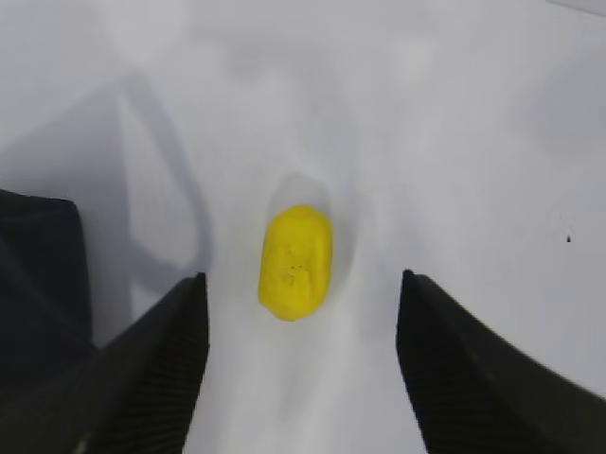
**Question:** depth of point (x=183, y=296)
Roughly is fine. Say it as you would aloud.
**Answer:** Four inches.

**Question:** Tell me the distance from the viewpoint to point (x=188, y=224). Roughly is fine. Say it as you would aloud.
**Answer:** Thirteen inches.

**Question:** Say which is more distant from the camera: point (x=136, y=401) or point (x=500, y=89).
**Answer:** Point (x=500, y=89).

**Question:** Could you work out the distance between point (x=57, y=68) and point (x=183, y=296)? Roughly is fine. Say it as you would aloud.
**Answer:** Thirteen inches.

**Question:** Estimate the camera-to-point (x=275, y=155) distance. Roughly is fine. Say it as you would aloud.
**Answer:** Fourteen inches.

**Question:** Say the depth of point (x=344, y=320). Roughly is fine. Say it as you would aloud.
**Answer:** Thirteen inches.

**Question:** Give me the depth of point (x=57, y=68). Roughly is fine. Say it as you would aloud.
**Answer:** Fifteen inches.

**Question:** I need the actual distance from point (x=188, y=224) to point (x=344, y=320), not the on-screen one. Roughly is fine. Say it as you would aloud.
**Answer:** Five inches.

